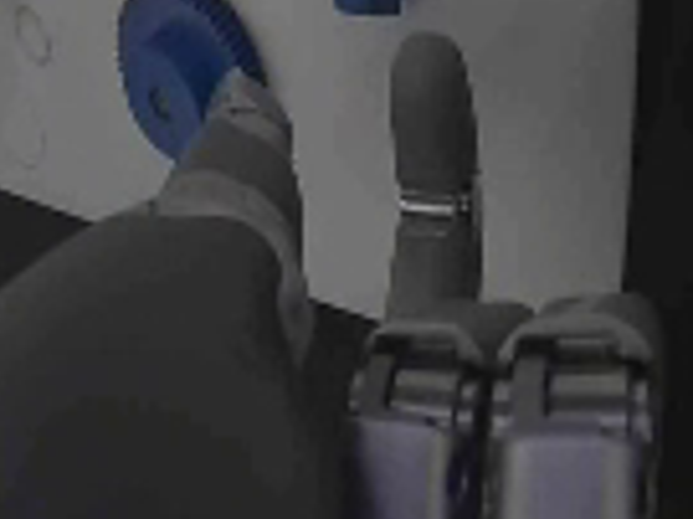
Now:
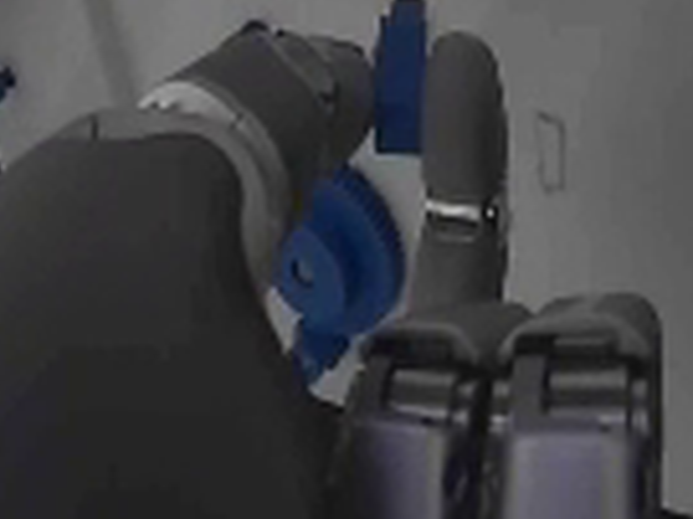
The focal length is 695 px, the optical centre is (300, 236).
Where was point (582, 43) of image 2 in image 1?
out of view
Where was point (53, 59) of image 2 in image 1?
out of view
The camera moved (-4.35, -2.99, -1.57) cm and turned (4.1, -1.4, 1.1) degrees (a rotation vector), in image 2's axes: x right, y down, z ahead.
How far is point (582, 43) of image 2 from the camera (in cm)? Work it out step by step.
In image 1: out of view, so can't triangulate
Estimated depth ~ 17.1 cm
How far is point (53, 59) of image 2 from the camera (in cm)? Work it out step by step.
In image 1: out of view, so can't triangulate
Estimated depth ~ 28.5 cm
